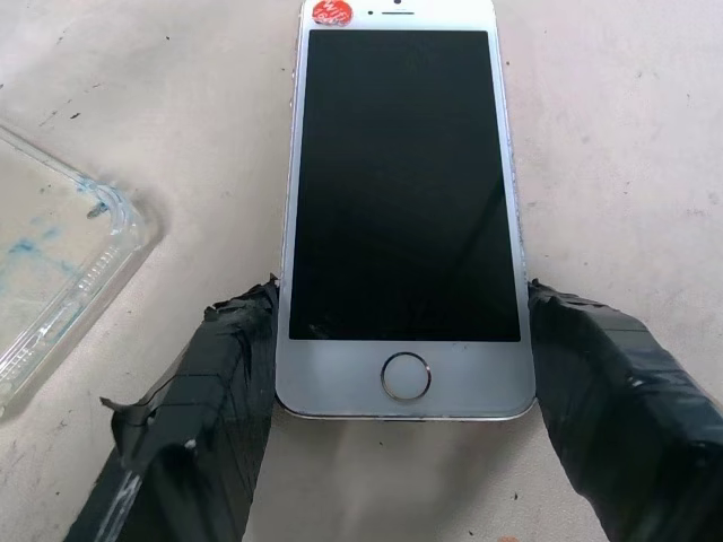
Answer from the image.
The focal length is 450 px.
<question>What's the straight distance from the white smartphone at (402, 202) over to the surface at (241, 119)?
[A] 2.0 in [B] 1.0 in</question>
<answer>A</answer>
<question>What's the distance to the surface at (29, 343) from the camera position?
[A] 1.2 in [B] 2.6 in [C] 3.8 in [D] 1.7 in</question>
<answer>C</answer>
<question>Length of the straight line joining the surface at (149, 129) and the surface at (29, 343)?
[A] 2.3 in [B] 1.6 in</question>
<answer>A</answer>
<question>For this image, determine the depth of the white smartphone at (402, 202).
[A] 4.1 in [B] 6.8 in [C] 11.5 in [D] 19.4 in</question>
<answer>A</answer>
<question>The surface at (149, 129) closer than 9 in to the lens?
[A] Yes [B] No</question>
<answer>A</answer>
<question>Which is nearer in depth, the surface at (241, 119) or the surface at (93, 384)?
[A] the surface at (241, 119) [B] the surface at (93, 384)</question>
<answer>B</answer>
